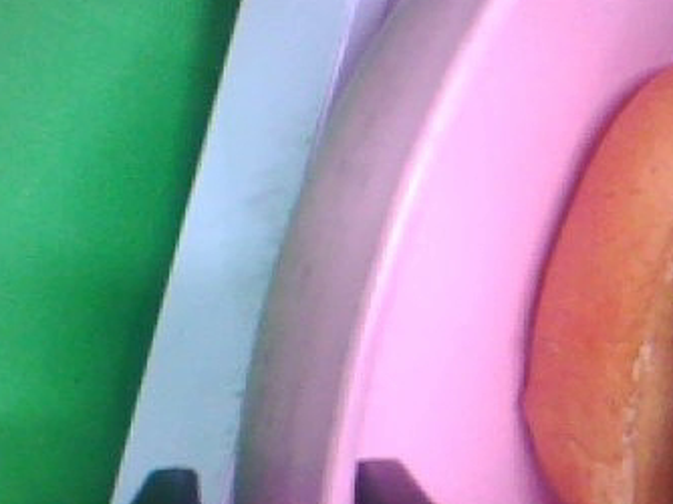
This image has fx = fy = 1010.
If you stretched a string from point column 661, row 488 straight to point column 643, row 79, how long would it be? Answer: Best guess: 2.8 in.
Of the two, point column 198, row 319 and point column 643, row 79, which one is farther back? Answer: I think point column 643, row 79.
What's the distance to point column 661, row 488 from the camera position? Answer: I'd estimate 7.0 in.
How far is point column 198, row 319 away from point column 45, row 321? Answer: About 1.5 in, straight-line.
How far does point column 524, row 289 sit from point column 216, row 242? Answer: Around 2.4 in.
